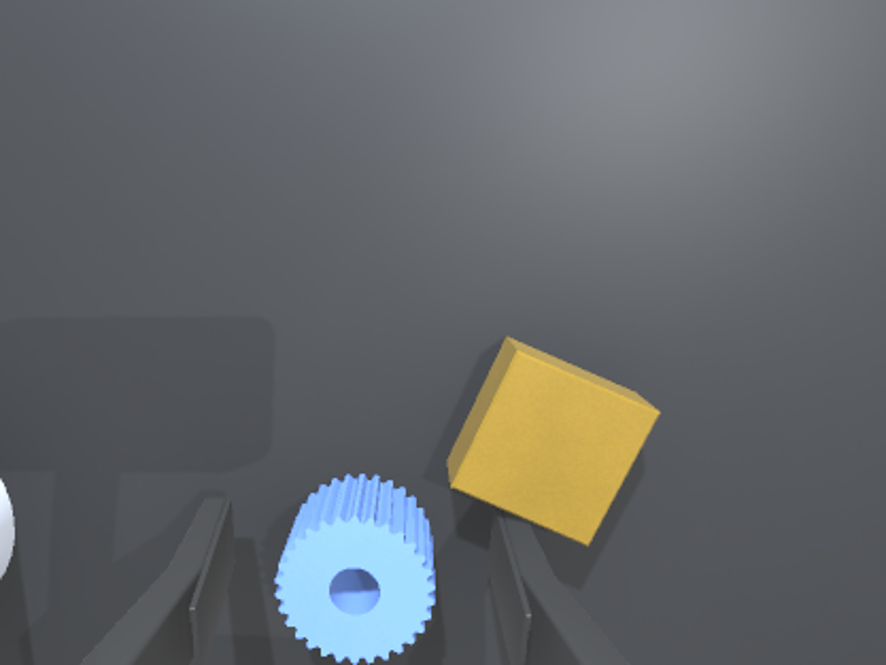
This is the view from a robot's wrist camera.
How far apart sideways are the gripper tips and the block, and in what direction?
[A] left by 0.04 metres
[B] right by 0.04 metres
[B]
Move the jaws to point at the gear: how far each way? No need to be exact.
left by 0.00 metres, down by 0.01 metres
How far must you still advance to be level with the point at (x=262, y=7)?
[A] 0.02 metres
[B] 0.03 metres
[B]
Up or down, in the image from the gripper's camera, to point the fingers at the block?
[A] up
[B] down
[A]
Given the wrist camera frame, should the end effector be moved up or down to point directly at the point at (x=443, y=566)?
[A] down
[B] up
[A]
How far do I need to slide sideways to line up with the point at (x=443, y=566)?
[A] left by 0.02 metres
[B] right by 0.02 metres
[B]
by how far is the point at (x=262, y=7) above or below the gripper axis in the wrist cam image
[A] up by 0.12 metres
[B] down by 0.12 metres
[A]
Where does the point at (x=262, y=7) sit laterally compared with the fingertips?
[A] right by 0.02 metres
[B] left by 0.02 metres
[B]
